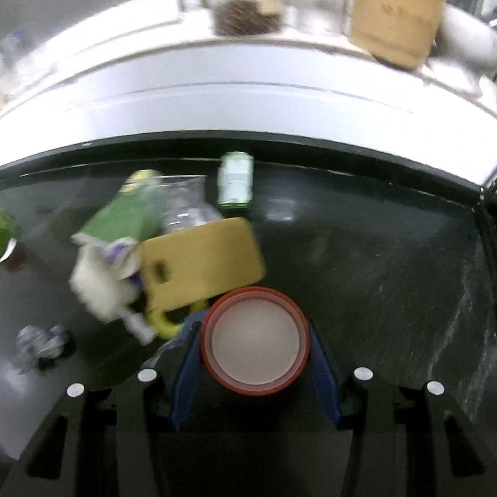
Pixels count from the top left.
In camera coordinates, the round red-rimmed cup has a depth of 11.0cm.
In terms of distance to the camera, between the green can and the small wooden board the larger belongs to the green can.
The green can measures 4.3cm across.
